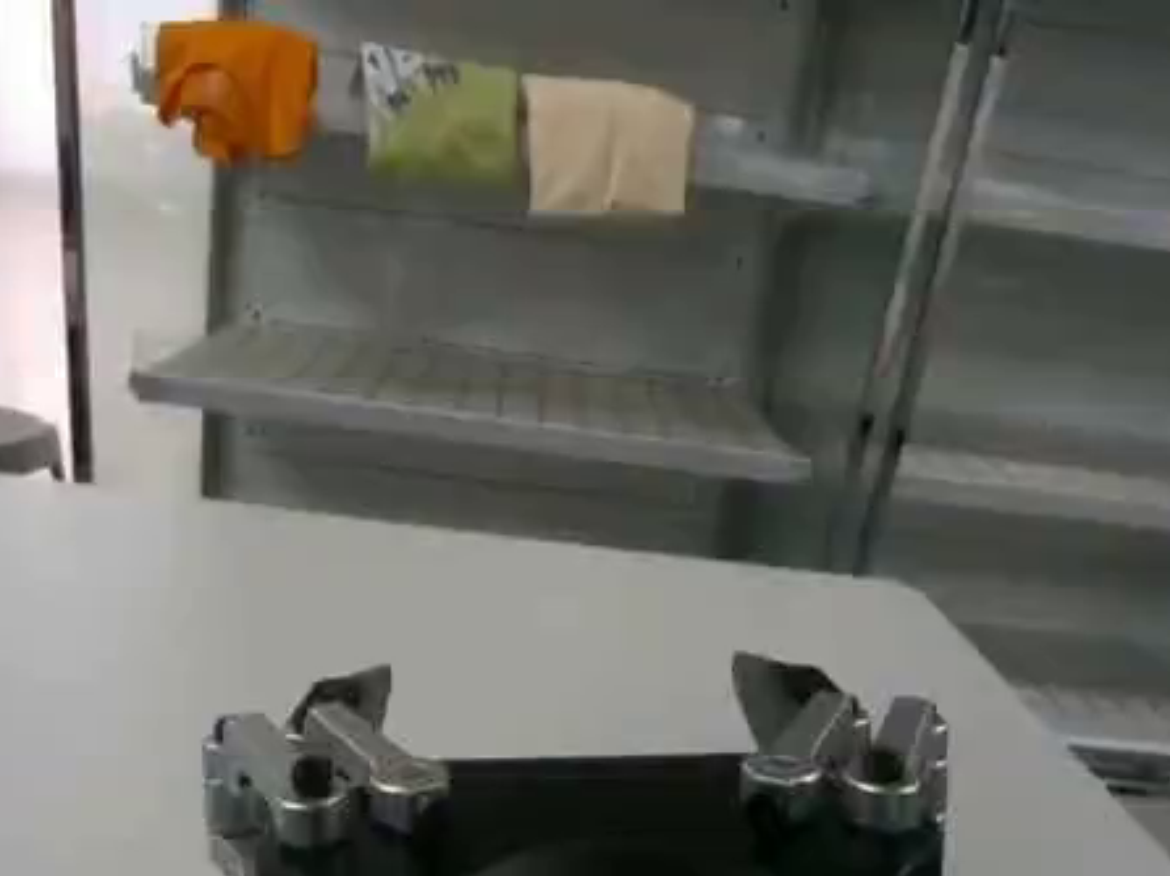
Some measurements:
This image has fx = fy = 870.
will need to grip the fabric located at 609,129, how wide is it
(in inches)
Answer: 7.5 in
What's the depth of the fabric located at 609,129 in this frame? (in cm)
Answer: 102.4 cm
